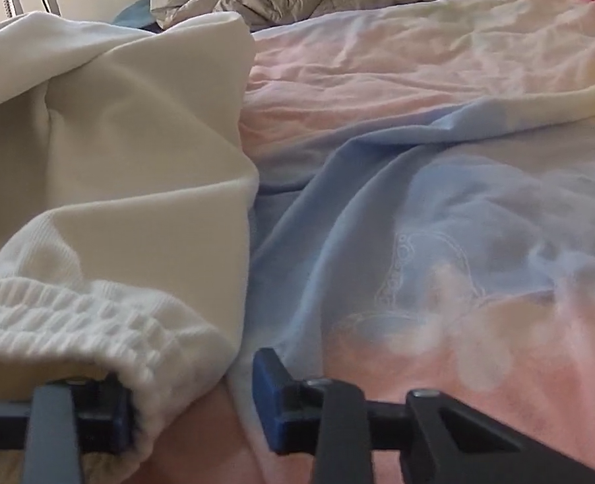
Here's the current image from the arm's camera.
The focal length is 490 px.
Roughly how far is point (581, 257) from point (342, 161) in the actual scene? 0.150 m.
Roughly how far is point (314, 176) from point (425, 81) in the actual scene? 0.228 m.
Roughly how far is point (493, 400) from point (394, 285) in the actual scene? 0.072 m.
